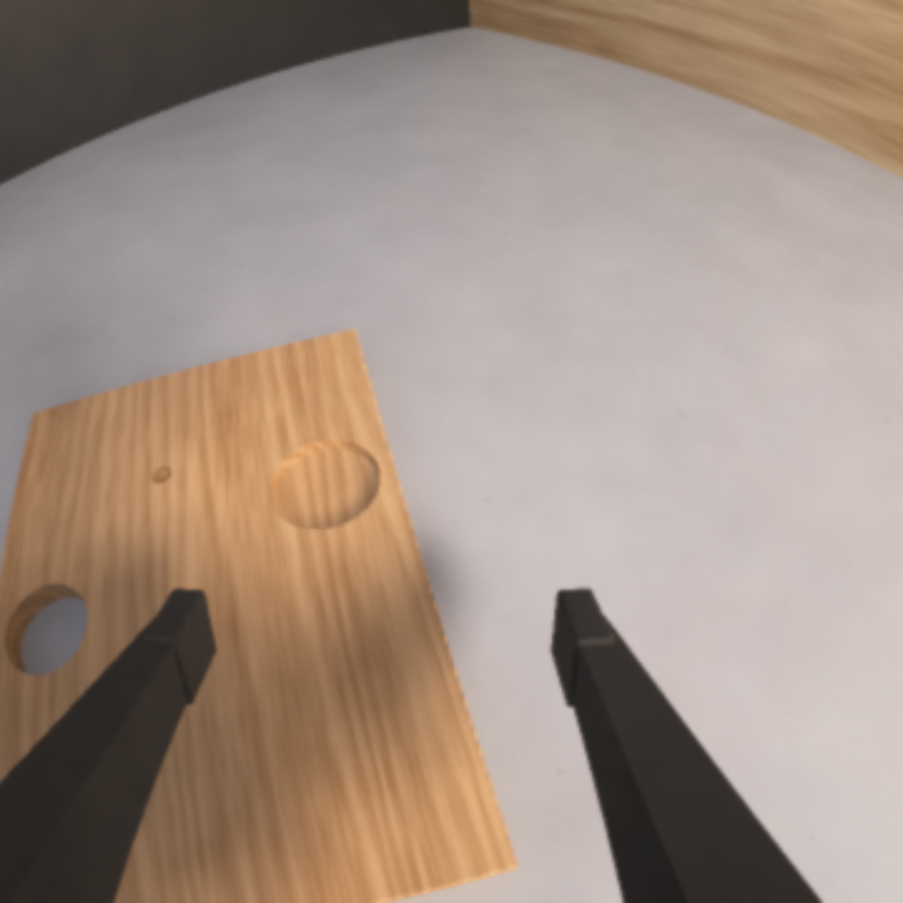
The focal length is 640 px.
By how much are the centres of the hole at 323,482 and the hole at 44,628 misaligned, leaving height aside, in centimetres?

~10.5 centimetres

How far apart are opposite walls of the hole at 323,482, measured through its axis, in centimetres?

~3.7 centimetres

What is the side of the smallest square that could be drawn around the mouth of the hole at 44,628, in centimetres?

~3.3 centimetres

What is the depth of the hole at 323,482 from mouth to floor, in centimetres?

~0.6 centimetres

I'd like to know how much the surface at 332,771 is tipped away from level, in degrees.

~0 deg

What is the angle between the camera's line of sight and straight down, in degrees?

~41 deg

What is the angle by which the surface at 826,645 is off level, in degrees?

~0 deg

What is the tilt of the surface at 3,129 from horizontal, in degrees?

~90 deg

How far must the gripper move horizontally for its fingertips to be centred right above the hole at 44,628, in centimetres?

~11.5 centimetres

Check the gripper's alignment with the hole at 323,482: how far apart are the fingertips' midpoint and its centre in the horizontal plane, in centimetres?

~7.3 centimetres

